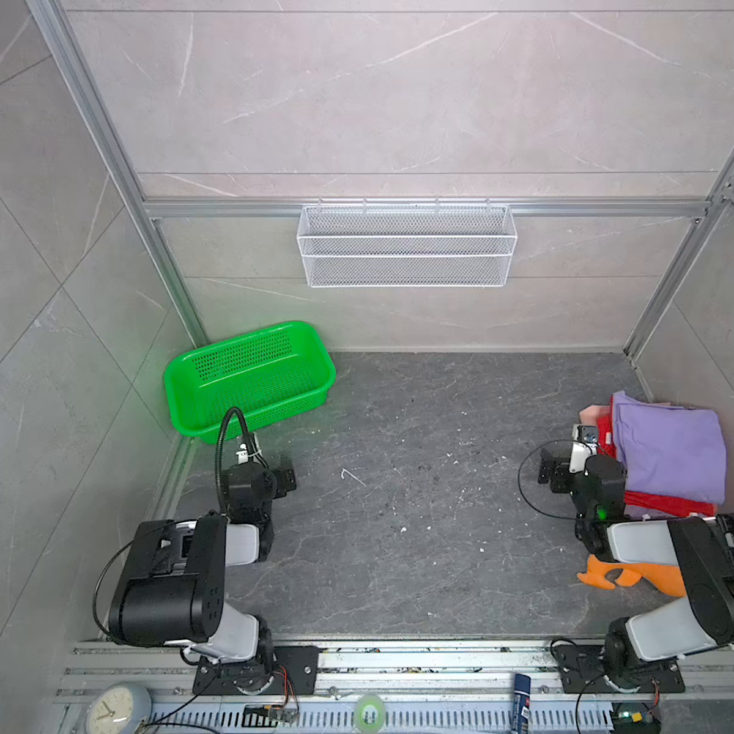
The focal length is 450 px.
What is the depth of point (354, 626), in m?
0.800
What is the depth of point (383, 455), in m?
1.023
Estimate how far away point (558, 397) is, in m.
1.138
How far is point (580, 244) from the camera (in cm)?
101.9
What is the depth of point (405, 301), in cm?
114.0
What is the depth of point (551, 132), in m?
0.831
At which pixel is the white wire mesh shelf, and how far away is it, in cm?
(477, 257), 100.5 cm
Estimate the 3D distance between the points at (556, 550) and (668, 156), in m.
0.807
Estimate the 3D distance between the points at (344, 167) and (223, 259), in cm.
36.5
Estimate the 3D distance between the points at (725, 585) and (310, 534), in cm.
69.1
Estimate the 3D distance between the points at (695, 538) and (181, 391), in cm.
108.1
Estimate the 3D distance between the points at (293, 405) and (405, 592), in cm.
47.4
